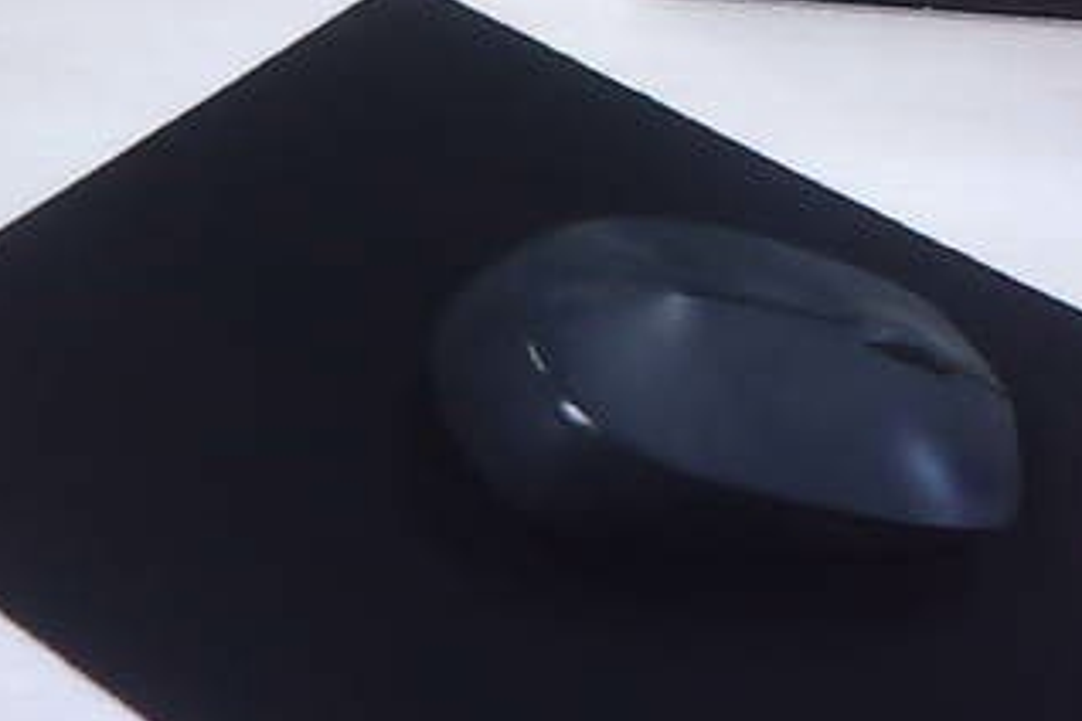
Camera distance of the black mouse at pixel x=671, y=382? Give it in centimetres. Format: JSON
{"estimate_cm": 23.2}
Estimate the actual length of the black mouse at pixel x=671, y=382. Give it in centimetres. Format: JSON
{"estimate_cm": 9.3}
